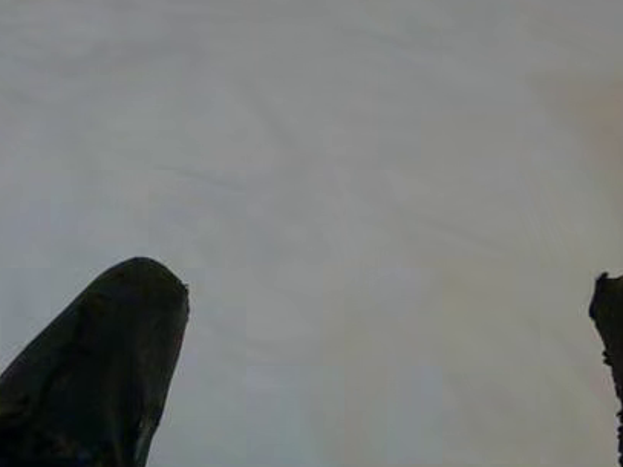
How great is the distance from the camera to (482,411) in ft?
0.790

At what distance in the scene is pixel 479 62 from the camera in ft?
1.293

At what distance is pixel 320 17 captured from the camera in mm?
436

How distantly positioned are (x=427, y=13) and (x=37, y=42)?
0.268 metres

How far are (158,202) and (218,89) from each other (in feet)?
0.321

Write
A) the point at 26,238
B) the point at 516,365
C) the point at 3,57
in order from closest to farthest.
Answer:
the point at 516,365, the point at 26,238, the point at 3,57

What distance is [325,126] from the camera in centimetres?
35.8

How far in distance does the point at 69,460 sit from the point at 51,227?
27.2 cm

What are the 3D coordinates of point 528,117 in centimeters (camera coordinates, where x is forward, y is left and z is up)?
(35.4, -12.7, 6.8)

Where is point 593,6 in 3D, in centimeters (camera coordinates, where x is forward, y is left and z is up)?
(43.5, -20.4, 16.4)

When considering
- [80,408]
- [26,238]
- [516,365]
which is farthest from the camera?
[26,238]

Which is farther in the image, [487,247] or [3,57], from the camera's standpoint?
[3,57]

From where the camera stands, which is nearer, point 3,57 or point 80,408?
point 80,408

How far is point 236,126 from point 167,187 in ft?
0.192

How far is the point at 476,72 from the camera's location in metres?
0.386

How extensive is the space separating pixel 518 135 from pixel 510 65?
0.070 metres

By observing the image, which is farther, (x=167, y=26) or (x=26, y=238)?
(x=167, y=26)

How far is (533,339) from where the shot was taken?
259 millimetres

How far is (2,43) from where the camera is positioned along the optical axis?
42.0cm

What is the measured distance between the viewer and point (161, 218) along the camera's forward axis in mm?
315

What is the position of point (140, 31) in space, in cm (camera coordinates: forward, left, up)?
(43.0, 11.7, 13.8)

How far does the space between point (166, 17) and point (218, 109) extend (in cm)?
11.5

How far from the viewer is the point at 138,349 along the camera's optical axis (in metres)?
0.083
